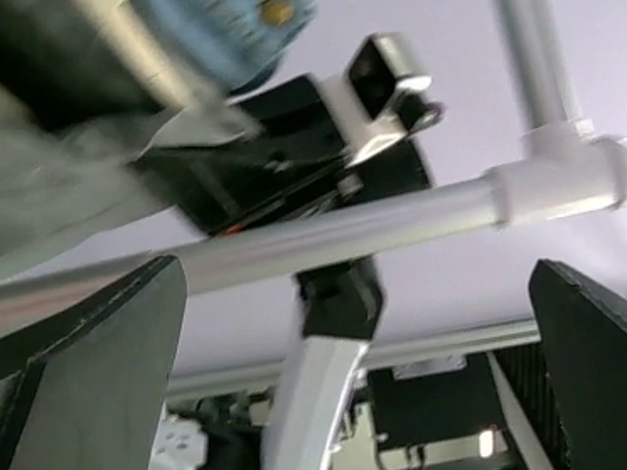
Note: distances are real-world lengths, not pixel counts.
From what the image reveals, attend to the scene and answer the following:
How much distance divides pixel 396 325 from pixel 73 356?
3.416ft

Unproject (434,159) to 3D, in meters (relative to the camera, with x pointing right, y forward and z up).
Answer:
(0.172, 0.917, 0.108)

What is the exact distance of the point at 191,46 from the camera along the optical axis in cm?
32.6

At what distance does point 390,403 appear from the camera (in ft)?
4.15

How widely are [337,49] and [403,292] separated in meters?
0.43

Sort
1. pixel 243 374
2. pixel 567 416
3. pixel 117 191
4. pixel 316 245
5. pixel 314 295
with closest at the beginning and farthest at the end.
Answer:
pixel 567 416 → pixel 316 245 → pixel 117 191 → pixel 314 295 → pixel 243 374

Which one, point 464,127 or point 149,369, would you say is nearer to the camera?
point 149,369

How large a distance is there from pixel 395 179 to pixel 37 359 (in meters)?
0.37

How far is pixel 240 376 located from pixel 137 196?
0.75m

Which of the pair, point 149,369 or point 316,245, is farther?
point 316,245

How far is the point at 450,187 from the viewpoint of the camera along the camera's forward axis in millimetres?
265

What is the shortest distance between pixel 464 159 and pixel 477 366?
18.65 inches

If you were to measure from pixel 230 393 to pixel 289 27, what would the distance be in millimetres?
792

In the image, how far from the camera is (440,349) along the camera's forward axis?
1.11m

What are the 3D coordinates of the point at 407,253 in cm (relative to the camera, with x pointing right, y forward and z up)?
(15.0, 103.9, -2.9)

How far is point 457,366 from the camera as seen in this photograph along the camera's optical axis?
121.9 centimetres

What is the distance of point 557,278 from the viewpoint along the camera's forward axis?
5.32 inches

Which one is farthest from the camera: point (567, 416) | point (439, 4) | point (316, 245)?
point (439, 4)

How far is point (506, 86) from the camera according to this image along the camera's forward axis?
0.87 meters

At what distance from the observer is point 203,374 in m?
1.04

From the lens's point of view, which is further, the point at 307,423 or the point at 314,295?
the point at 307,423

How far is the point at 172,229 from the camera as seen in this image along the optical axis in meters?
0.90

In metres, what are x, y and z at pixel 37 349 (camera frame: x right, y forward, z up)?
(-0.039, 0.098, -0.016)
